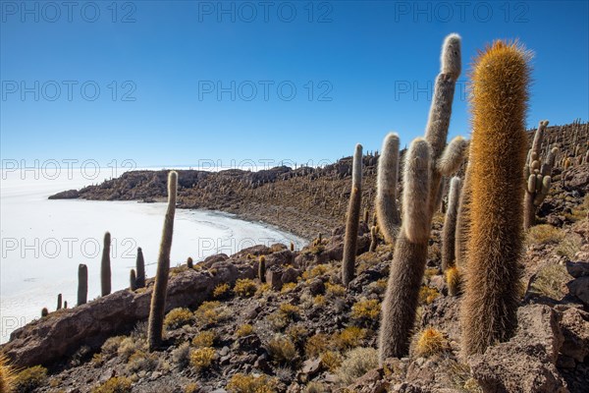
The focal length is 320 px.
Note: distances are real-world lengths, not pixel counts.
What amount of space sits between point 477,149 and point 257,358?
688cm

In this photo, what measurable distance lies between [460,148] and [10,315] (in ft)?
74.8

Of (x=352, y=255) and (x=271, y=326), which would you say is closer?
(x=271, y=326)

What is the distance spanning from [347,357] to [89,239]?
39.6 meters

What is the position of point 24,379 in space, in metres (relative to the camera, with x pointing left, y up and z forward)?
(7.73, -5.24, 9.17)

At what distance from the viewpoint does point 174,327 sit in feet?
36.7

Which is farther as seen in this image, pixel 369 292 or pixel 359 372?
pixel 369 292

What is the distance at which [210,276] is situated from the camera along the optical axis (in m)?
14.6

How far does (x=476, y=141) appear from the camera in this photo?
3396 millimetres

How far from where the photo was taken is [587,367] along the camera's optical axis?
10.2 ft

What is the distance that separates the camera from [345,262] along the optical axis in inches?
486

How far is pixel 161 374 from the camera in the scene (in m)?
8.14

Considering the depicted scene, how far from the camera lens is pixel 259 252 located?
22.2m

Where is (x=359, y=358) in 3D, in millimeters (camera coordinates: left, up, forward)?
(-1264, -3126, 6207)

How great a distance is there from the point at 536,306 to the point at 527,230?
913cm

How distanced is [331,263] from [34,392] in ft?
39.4

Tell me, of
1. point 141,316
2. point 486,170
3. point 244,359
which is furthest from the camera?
point 141,316

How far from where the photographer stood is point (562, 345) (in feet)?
10.6

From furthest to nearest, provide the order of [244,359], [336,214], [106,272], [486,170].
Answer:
[336,214], [106,272], [244,359], [486,170]

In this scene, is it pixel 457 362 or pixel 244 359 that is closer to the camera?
pixel 457 362

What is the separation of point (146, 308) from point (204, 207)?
56588 mm

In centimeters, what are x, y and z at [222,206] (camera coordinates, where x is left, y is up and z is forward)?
(1462, -209, 6500)

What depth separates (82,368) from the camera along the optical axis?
32.6ft
